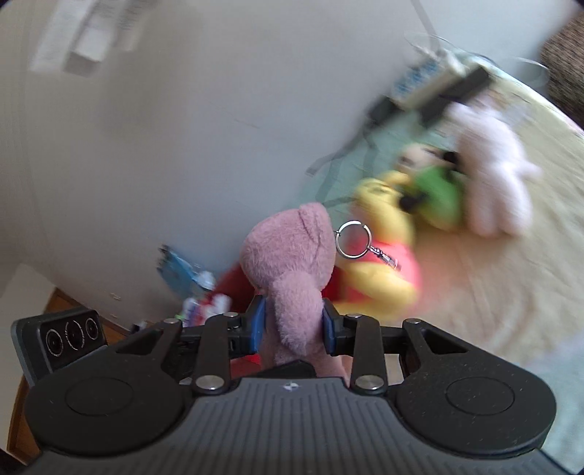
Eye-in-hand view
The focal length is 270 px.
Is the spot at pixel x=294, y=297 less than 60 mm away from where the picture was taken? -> No
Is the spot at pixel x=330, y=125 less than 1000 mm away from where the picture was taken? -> Yes
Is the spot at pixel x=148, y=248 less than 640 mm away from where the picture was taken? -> No
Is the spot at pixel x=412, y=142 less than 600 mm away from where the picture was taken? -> Yes
